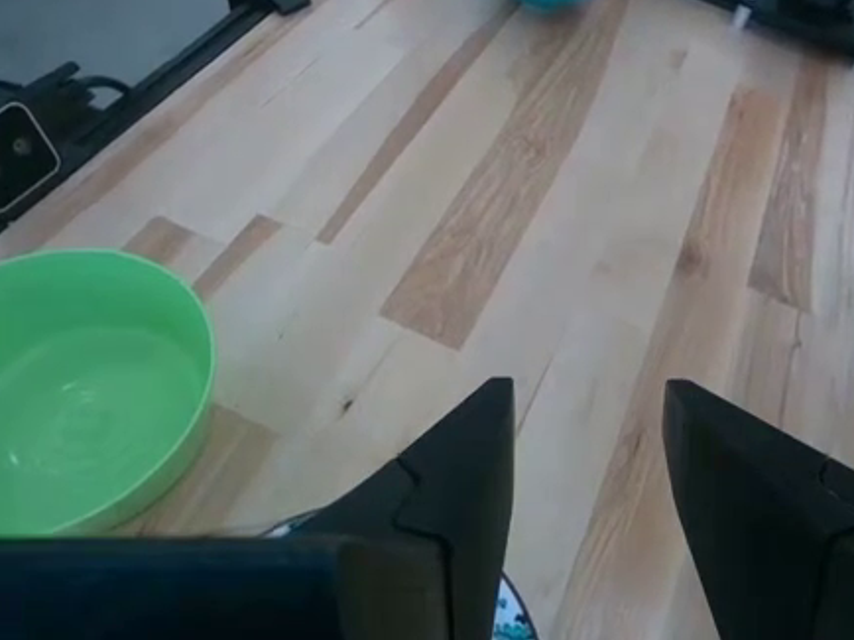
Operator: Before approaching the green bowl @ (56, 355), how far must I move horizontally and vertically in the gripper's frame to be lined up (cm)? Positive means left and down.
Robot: (+22.1, +6.9)
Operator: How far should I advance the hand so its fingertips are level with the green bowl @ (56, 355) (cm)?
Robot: 15.9
